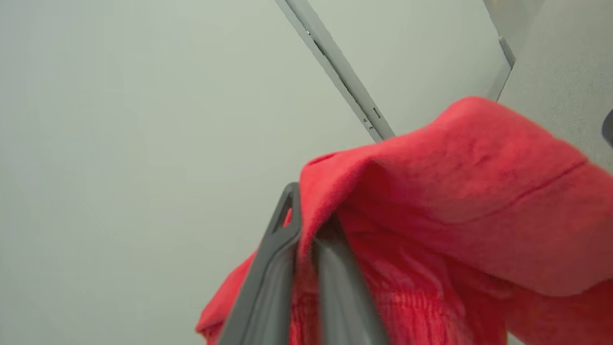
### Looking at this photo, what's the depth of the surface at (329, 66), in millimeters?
approx. 689 millimeters

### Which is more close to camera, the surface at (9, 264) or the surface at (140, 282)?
the surface at (9, 264)

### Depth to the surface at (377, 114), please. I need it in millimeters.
approx. 779 millimeters

